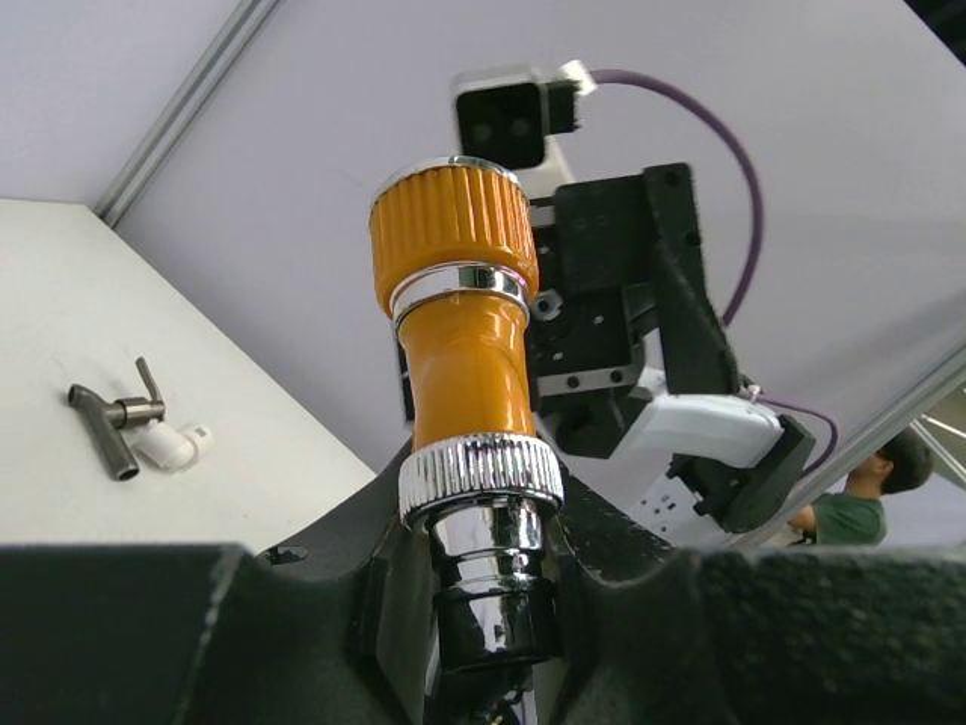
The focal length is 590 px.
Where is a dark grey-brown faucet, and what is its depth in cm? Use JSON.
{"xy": [109, 419], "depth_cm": 54.5}
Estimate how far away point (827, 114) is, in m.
0.748
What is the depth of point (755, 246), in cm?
78.5
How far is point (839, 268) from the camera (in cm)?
78.4
